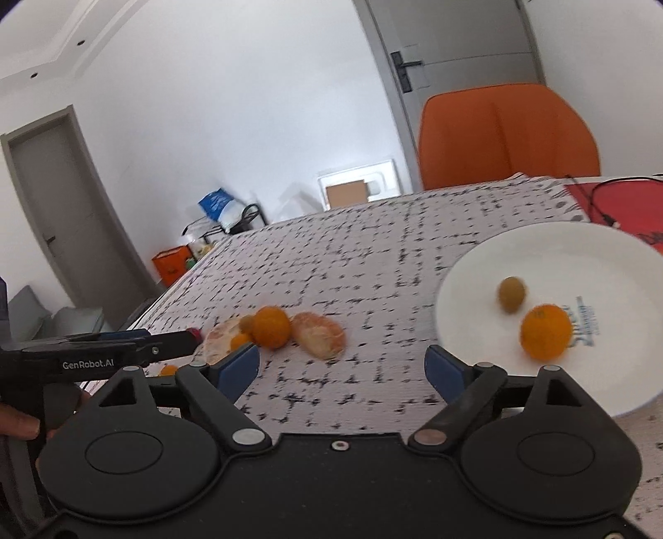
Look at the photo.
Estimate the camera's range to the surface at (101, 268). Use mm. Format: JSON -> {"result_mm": 2086}
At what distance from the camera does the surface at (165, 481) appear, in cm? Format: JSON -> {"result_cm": 3.8}
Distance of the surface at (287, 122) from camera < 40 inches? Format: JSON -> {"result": false}
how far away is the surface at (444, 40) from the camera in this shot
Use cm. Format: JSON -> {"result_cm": 117.6}
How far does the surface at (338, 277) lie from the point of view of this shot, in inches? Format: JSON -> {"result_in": 14.1}
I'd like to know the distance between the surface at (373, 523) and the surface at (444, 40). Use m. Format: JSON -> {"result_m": 1.751}
